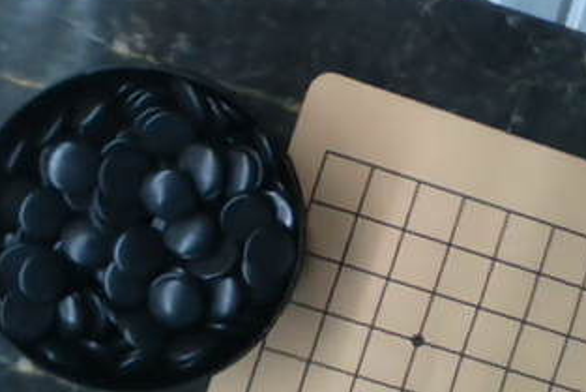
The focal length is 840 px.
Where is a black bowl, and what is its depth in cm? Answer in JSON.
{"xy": [75, 310], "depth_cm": 33.7}
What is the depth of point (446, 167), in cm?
39.4
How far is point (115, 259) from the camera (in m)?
0.336
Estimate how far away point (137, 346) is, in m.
0.333
